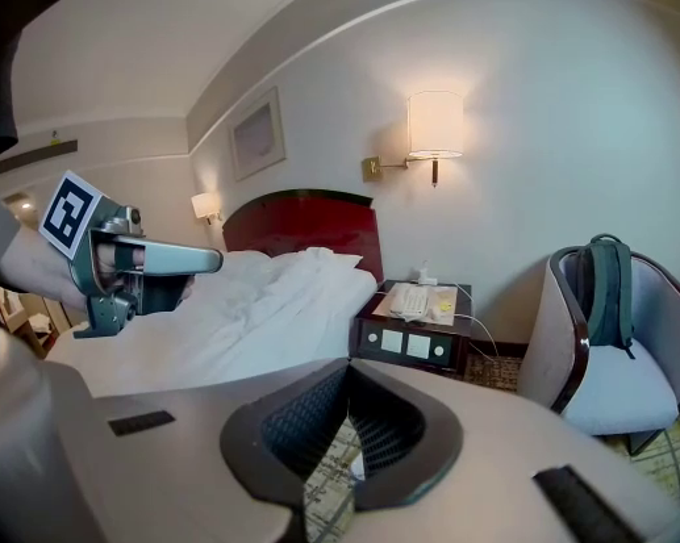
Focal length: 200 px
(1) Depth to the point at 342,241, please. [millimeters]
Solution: Estimated at 1328 millimeters.
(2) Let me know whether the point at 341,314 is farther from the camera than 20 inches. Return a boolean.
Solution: true
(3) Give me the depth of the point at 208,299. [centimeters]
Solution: I'd say 104.8 centimeters.
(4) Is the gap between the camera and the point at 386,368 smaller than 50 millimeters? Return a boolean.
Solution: false
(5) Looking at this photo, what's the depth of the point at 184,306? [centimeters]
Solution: Roughly 99.4 centimeters from the viewpoint.
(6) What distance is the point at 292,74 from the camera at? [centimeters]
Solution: I'd say 104.1 centimeters.
